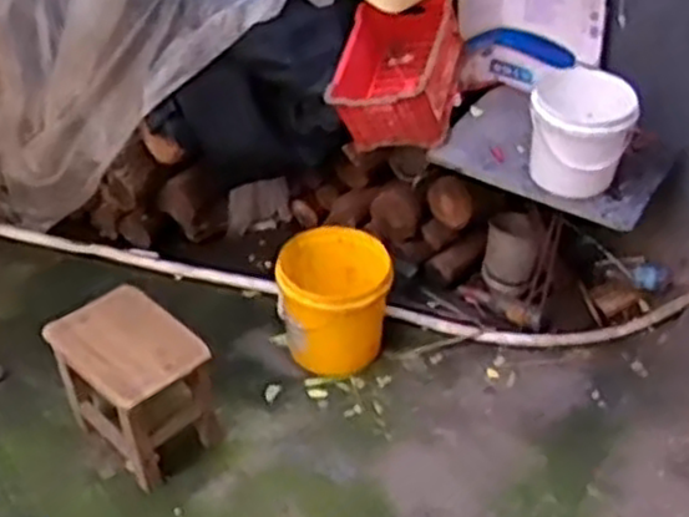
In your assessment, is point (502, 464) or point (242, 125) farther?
point (242, 125)

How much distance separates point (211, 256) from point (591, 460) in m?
1.082

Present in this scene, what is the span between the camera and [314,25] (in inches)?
74.34

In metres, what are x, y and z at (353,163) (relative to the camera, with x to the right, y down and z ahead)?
(0.023, -0.223, 2.067)

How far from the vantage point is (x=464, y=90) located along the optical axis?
6.597 ft

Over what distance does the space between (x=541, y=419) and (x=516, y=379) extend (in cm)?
11.6

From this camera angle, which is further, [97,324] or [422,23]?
[422,23]

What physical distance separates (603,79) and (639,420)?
72.0 cm

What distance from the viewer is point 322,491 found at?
5.823ft

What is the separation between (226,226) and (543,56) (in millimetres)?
903

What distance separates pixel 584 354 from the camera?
201.5 cm

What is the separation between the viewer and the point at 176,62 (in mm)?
1915

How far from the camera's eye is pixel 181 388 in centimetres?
175.7

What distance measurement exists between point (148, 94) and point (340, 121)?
422 mm

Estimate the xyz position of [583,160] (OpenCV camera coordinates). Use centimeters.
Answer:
(46.3, -19.0, 166.9)

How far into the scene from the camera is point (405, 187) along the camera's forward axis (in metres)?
2.045

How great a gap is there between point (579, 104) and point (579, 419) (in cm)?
67.8

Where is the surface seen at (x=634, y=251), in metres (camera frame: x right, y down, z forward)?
(0.700, -0.018, 2.074)

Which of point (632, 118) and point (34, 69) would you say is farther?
point (34, 69)

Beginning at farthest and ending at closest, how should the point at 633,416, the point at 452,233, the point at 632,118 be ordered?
the point at 452,233 → the point at 633,416 → the point at 632,118

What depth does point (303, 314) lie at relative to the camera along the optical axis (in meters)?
1.890

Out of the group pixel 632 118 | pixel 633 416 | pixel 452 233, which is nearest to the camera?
pixel 632 118

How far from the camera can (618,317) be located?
2085mm
